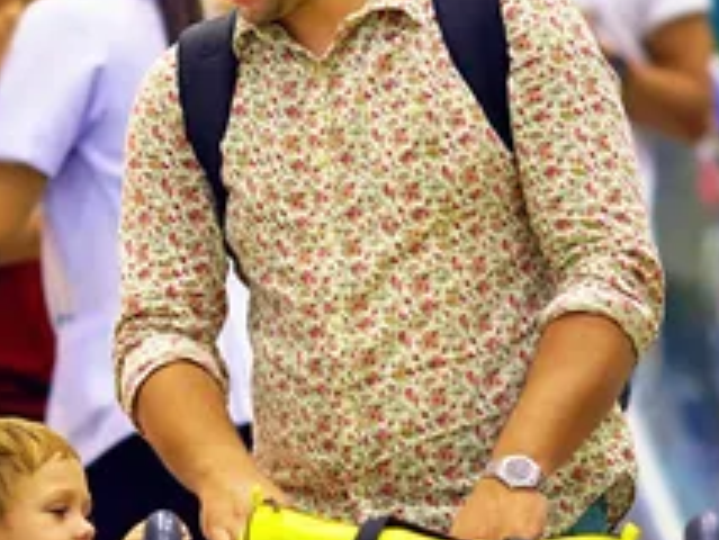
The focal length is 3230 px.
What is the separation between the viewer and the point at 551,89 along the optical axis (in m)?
3.83

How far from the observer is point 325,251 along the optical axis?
3.84 metres

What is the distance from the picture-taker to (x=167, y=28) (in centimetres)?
498

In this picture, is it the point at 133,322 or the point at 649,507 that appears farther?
the point at 649,507

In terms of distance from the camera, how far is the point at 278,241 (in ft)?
12.7

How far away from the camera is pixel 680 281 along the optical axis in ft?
26.4

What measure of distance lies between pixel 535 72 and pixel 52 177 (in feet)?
4.43

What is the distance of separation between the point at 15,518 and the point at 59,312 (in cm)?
103

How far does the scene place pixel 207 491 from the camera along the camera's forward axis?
149 inches

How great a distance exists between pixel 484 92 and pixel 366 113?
0.47ft

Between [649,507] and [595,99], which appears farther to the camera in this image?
[649,507]

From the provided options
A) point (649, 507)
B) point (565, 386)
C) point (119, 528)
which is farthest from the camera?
point (649, 507)

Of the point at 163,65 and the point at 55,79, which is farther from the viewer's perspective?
the point at 55,79

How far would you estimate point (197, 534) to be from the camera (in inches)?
188

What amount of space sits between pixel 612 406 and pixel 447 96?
419mm

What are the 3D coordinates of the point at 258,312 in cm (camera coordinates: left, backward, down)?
(12, -396, 5)

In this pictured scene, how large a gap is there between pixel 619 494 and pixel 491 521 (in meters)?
0.39

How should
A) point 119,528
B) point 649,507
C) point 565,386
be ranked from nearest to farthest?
point 565,386
point 119,528
point 649,507

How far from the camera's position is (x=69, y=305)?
492 cm

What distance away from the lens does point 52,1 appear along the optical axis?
16.4ft

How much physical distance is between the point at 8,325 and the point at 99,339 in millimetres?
535

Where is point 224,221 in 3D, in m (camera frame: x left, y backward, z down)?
(0.17, -3.99, -0.06)

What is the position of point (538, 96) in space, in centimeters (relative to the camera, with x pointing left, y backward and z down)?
(-21, -383, -21)
